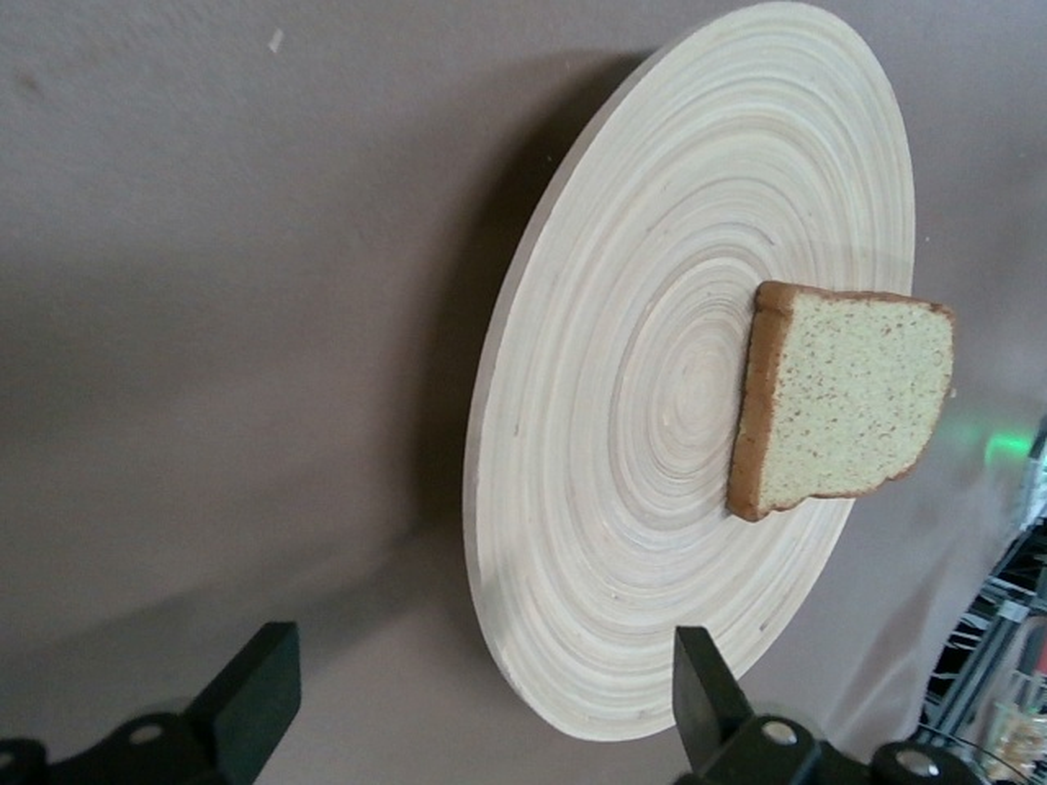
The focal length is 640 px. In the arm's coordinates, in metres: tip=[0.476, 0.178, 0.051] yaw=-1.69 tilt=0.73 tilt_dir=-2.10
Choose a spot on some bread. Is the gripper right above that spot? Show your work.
Bread: at (848, 375)
Where the gripper would land: (384, 545)
Gap right in the image ≈ 0.237 m
Gap up in the image ≈ 0.014 m
Image right, in the arm's axes = (cos(yaw), sin(yaw)) = (cos(-1.69), sin(-1.69)) = (-0.119, -0.993)
Image up, in the arm's axes = (-sin(yaw), cos(yaw)) = (0.993, -0.119)
Move = gap right · image right + gap up · image up = 0.237 · (-0.119, -0.993) + 0.014 · (0.993, -0.119) = (-0.014, -0.237) m
New position = tip + move = (0.476, 0.178) + (-0.014, -0.237) = (0.462, -0.059) m
Distance to move = √((-0.014)² + (-0.237)²) = 0.237 m
Lined up (within 0.02 m)? 0.237 ≥ 0.02, so no
